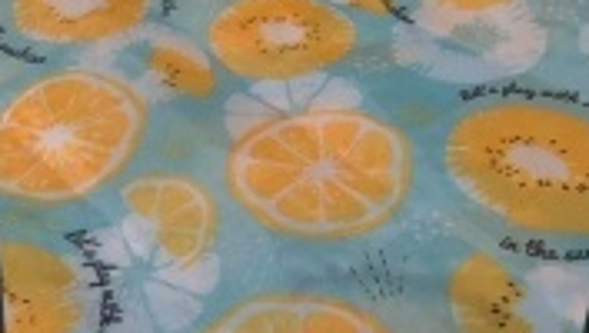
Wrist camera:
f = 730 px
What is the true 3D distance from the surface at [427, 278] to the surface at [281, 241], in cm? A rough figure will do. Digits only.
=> 4
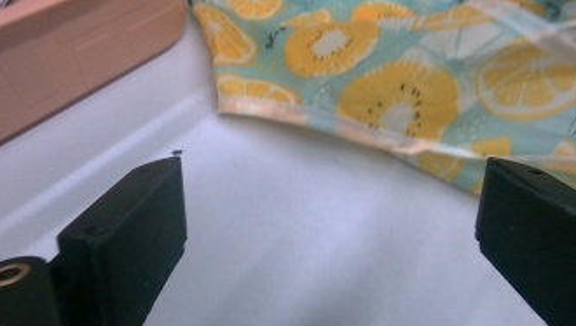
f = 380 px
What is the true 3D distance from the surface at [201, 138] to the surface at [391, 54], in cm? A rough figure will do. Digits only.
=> 10
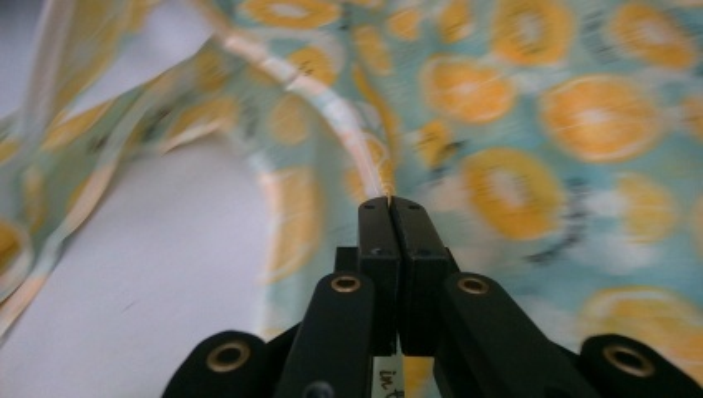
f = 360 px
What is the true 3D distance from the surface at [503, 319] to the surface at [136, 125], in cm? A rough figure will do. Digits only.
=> 21
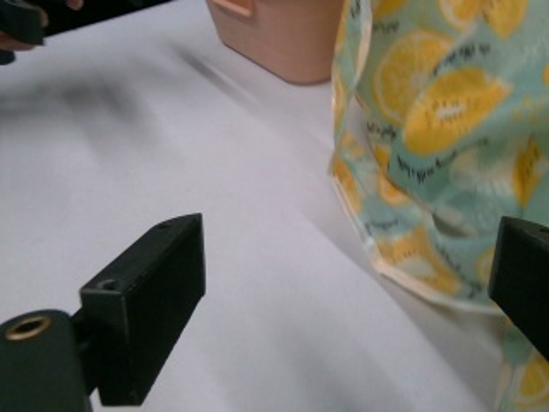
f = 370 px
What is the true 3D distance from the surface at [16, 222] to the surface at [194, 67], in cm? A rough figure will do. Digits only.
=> 20
